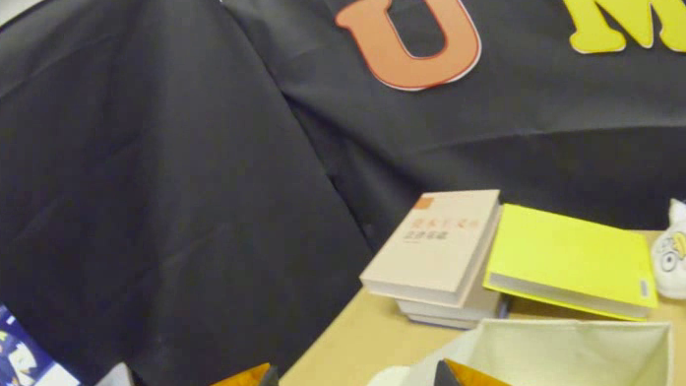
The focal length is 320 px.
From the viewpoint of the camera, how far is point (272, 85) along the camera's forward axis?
802 mm

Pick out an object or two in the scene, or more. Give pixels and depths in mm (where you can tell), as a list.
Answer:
- cream fabric storage box [584, 353]: 194 mm
- wooden table [347, 349]: 457 mm
- lit screen [13, 368]
- yellow book [569, 260]: 343 mm

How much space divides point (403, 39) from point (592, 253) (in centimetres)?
57.9

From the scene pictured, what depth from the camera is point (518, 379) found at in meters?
0.256

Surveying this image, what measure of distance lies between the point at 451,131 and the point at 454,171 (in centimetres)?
10.7

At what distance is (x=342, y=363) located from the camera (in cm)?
43.0

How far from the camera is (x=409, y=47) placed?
59.7cm

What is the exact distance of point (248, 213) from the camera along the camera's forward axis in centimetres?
74.1

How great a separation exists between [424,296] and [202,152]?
591 mm

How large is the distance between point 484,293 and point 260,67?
2.619 ft

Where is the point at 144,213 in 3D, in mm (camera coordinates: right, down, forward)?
(-434, 33, 594)

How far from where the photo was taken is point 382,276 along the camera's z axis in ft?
1.435

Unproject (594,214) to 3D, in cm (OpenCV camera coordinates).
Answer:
(53.1, 2.6, 51.4)

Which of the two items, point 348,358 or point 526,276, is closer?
point 526,276

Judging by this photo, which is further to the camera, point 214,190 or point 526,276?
point 214,190

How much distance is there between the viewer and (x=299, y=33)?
2.322ft

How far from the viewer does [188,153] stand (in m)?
0.662

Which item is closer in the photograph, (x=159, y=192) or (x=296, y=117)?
(x=159, y=192)
